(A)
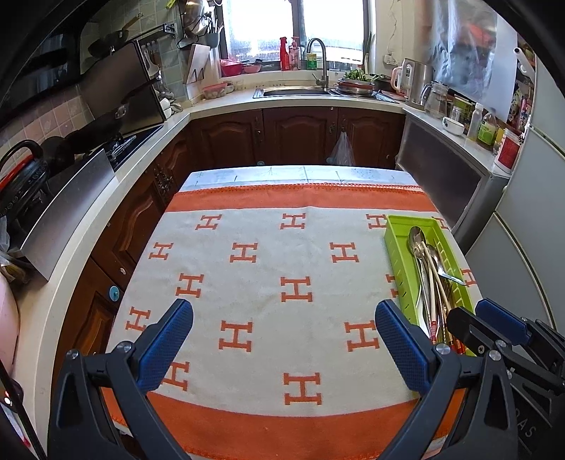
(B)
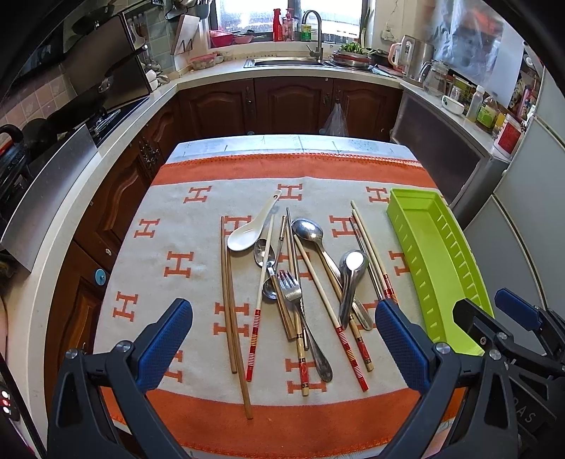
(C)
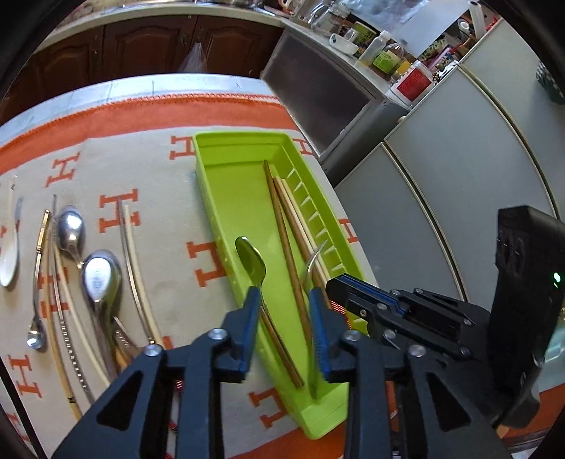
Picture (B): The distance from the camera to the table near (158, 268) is 29.4 cm.
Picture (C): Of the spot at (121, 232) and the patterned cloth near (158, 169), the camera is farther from the patterned cloth near (158, 169).
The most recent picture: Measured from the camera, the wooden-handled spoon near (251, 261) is 20.5 cm away.
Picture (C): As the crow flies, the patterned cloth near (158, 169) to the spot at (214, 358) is 21.4 cm.
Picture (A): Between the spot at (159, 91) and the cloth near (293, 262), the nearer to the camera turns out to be the cloth near (293, 262).
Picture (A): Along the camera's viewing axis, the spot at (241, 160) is 104.4 cm out.
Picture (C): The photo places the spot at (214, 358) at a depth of 6.8 cm.
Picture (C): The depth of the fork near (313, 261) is 22.6 cm.
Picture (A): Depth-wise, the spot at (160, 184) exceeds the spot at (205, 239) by 24.3 cm.
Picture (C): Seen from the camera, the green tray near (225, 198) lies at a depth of 22.3 cm.
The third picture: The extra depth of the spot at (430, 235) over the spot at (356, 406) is 41.2 cm.
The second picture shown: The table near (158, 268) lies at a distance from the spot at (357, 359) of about 30.5 cm.
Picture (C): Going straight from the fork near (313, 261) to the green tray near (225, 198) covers 11.3 cm.
